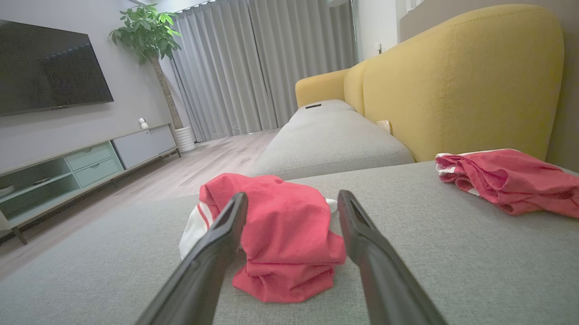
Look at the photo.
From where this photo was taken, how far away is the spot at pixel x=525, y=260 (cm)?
approx. 20.7 centimetres
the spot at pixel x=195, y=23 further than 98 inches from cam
yes
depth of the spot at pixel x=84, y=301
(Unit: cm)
approx. 28.1 centimetres
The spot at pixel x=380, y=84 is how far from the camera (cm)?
approx. 109.5 centimetres
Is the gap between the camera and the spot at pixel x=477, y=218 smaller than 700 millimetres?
yes
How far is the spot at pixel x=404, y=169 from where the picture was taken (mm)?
approx. 453 millimetres
